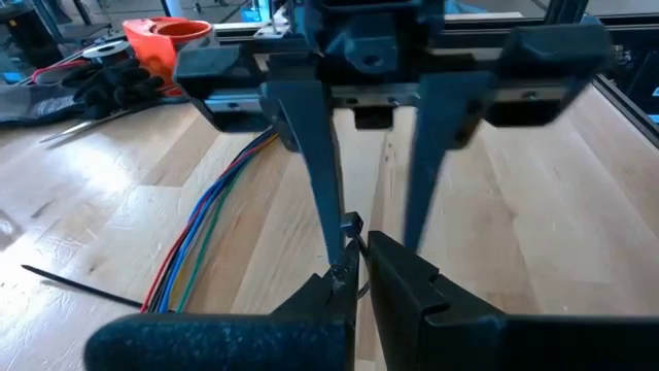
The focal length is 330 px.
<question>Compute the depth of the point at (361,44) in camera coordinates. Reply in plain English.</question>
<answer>Estimated at 13.7cm.</answer>
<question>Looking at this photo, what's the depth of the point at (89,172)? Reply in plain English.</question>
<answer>Maybe 32.2cm.</answer>
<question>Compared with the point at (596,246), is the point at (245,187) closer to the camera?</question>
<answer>No</answer>
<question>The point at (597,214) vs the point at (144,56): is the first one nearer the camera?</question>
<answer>Yes</answer>
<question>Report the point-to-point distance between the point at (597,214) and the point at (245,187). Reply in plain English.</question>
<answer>About 26.9cm.</answer>
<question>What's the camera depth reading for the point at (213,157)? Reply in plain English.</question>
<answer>Looks like 32.6cm.</answer>
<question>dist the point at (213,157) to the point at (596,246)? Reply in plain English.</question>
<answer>About 31.6cm.</answer>
